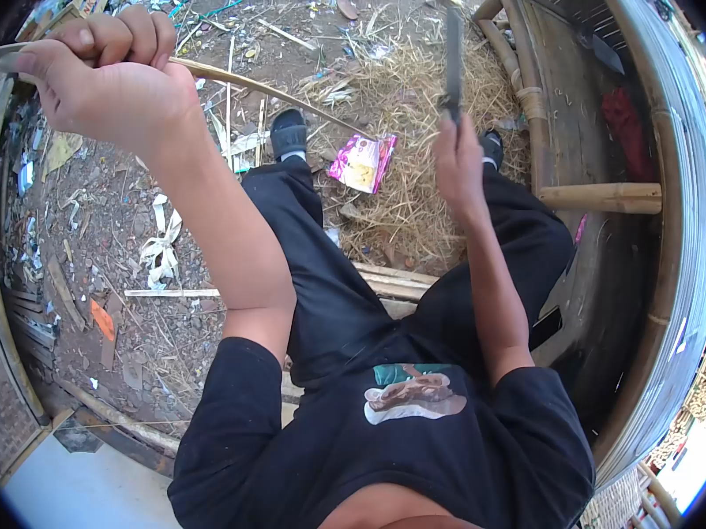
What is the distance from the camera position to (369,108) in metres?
0.756

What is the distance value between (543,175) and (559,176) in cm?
5.7

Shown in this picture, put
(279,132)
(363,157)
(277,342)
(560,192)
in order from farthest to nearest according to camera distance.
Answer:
(363,157)
(279,132)
(560,192)
(277,342)

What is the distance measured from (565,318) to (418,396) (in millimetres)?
671

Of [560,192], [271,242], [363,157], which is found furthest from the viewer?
[363,157]

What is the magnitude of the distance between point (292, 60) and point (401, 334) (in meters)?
0.914

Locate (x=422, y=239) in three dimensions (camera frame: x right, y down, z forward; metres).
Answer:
(0.215, -0.076, 0.822)

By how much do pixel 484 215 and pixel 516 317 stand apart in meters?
0.144

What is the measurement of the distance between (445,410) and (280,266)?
0.230 m

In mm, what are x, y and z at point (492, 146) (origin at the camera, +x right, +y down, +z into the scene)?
(442, -372, 716)

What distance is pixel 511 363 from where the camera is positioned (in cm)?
28.3

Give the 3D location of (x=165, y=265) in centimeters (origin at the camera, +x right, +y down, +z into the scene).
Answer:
(-65.7, 0.6, 78.8)

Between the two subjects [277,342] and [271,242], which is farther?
[277,342]

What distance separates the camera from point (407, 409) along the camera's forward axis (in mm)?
231

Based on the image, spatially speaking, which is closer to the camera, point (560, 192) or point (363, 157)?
point (560, 192)

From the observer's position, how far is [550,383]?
232 millimetres

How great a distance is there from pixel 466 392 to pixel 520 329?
0.388 ft

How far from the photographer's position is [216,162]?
16.0cm

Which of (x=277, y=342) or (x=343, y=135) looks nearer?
(x=277, y=342)

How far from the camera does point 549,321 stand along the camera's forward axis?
1.932 feet

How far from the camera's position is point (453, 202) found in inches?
12.38

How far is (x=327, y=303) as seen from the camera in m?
0.389

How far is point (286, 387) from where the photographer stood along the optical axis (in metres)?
0.570
